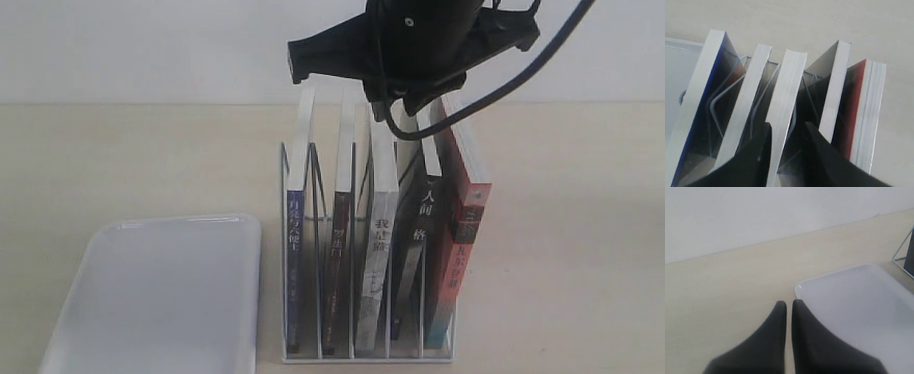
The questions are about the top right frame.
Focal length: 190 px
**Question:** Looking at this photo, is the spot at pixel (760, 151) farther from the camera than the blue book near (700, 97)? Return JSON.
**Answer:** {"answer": false}

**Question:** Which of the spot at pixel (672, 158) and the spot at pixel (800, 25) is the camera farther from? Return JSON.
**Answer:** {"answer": "spot at pixel (800, 25)"}

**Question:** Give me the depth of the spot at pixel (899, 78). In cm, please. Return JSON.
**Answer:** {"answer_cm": 37.1}

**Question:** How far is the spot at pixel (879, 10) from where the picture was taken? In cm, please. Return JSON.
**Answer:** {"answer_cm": 39.2}

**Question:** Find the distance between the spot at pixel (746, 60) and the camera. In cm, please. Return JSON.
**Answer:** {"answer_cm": 36.3}

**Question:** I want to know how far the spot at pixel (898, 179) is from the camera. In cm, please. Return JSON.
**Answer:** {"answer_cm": 34.2}

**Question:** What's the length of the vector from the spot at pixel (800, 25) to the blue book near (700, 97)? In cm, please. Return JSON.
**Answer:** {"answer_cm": 28.5}

